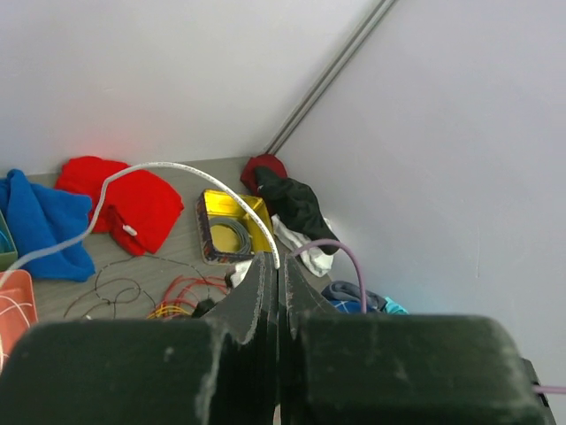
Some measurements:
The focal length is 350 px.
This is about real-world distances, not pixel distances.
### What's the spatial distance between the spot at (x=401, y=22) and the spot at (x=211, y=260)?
26.2in

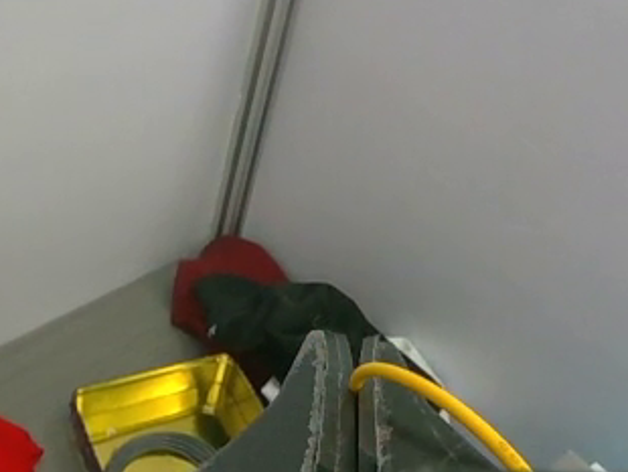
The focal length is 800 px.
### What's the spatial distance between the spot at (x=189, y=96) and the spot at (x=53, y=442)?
14.6in

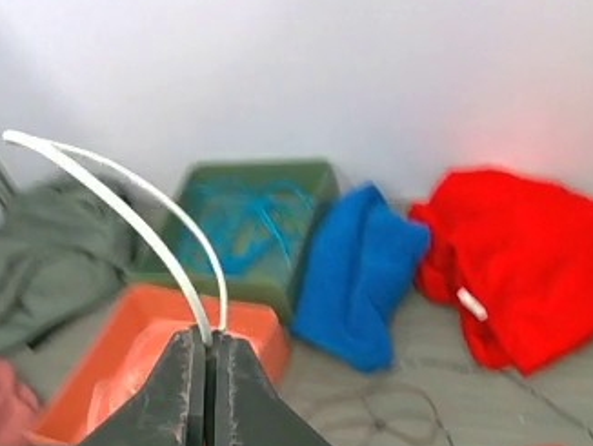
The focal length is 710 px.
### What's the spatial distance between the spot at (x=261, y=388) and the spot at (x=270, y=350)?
22.0in

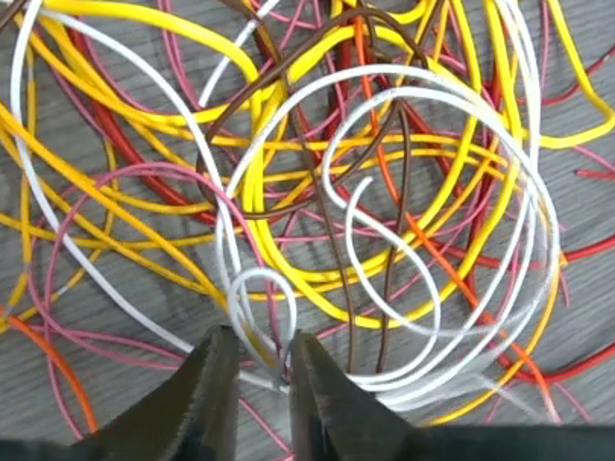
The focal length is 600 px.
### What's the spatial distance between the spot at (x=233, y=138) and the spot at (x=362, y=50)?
1.6in

